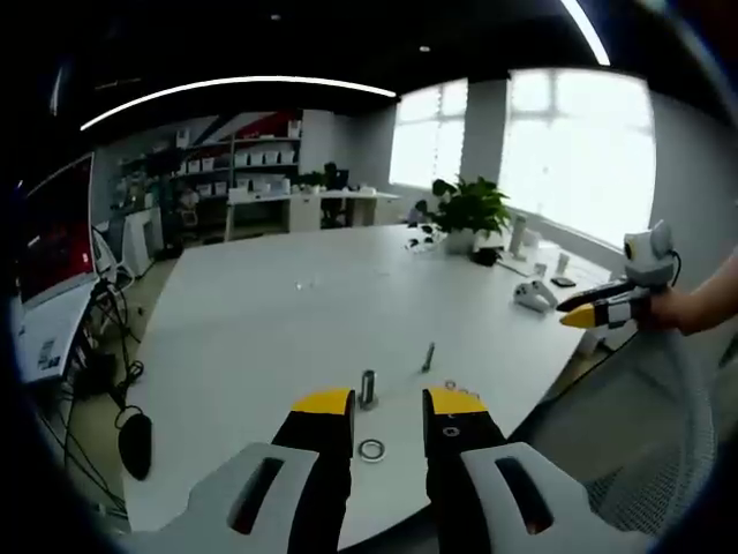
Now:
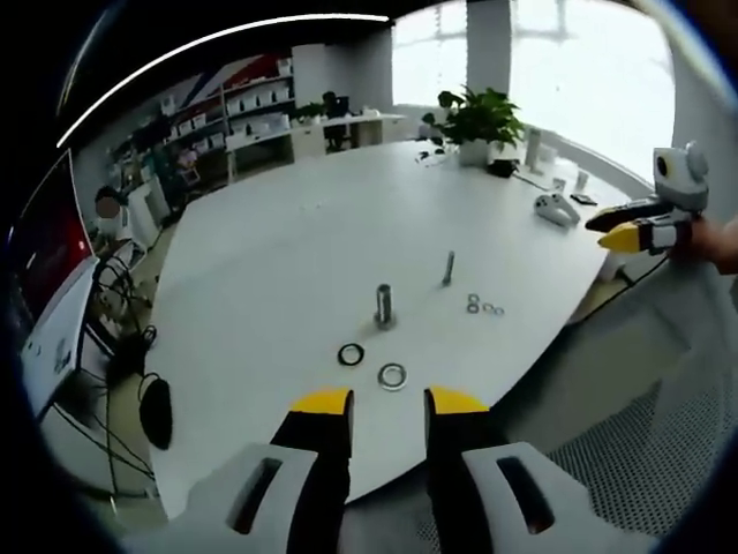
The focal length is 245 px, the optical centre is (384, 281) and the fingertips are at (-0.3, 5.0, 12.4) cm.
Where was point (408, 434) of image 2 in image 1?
[388, 497]
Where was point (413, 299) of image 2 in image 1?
[394, 382]
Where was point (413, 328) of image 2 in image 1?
[393, 408]
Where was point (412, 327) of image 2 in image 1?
[392, 407]
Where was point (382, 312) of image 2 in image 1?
[365, 394]
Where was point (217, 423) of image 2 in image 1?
[196, 467]
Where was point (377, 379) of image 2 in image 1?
[357, 451]
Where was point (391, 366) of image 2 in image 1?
[370, 441]
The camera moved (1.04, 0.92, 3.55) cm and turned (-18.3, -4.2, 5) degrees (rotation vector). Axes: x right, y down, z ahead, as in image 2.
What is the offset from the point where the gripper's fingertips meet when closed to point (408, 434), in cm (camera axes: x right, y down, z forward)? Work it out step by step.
In image 1: (388, 497)
Lens distortion: too large to triangulate
Depth ≈ 22.8 cm
Right of the camera ≈ 2.6 cm
Down from the camera ≈ 16.6 cm
Offset = (right, down, depth) − fingertips = (2.6, 16.6, 22.8) − (-0.3, 5.0, 12.4) = (2.9, 11.6, 10.4) cm
Between the fingers? no
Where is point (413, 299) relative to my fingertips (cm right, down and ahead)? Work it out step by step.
In image 1: (394, 382)
Lens distortion: small
Without the rotation = (394, 382) rotated by (18.3, 4.2, -5) degrees = (416, 297)
Shift in x = 416 − 413 = 3 px, too small to triangulate
Depth ≈ 37.4 cm
Right of the camera = (x − centre x) × depth / focal length = (413 − 384) × 37.4 / 245 = 4.4 cm
Down from the camera = (y − centre y) × depth / focal length = (299 − 281) × 37.4 / 245 = 2.7 cm
Offset = (right, down, depth) − fingertips = (4.4, 2.7, 37.4) − (-0.3, 5.0, 12.4) = (4.7, -2.3, 25.0) cm
Between the fingers? no
